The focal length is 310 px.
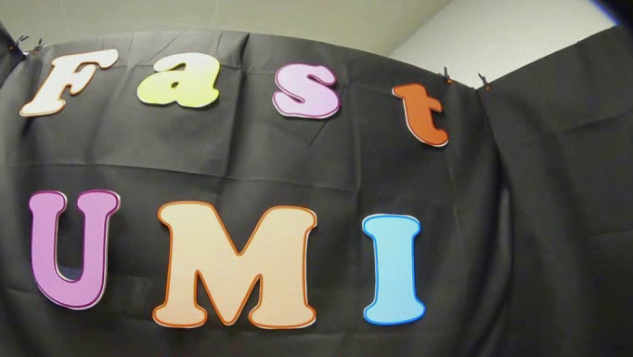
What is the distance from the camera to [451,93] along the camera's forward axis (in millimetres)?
1265

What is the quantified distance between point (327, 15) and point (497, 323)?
270.8cm

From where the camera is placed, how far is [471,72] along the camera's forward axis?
1.643 m

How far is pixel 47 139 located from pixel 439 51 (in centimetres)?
248.6

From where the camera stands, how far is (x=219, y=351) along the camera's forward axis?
523 mm

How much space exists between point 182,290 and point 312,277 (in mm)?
302

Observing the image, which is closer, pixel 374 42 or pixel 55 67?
pixel 55 67

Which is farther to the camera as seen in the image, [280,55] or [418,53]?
[418,53]

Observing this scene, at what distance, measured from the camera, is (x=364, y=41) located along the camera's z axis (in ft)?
8.617

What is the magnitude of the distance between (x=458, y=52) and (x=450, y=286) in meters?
1.907

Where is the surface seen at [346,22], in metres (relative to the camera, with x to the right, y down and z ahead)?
(0.352, -1.650, 2.406)

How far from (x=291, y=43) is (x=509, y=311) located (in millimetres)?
1284

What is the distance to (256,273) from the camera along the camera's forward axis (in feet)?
2.034

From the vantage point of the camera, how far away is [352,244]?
73.1 centimetres

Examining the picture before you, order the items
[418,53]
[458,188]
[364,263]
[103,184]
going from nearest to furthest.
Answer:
[103,184] → [364,263] → [458,188] → [418,53]

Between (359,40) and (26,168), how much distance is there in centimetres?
284.5

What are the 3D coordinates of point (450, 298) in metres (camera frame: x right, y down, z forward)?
(0.393, 0.350, 0.712)

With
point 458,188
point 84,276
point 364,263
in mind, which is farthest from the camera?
point 458,188

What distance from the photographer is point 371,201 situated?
0.818m

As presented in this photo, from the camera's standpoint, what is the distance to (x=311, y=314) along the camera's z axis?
2.003ft

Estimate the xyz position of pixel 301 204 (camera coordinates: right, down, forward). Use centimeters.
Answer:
(-3.8, 7.5, 74.1)

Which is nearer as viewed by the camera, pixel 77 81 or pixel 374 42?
pixel 77 81

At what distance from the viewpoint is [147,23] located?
81.53 inches
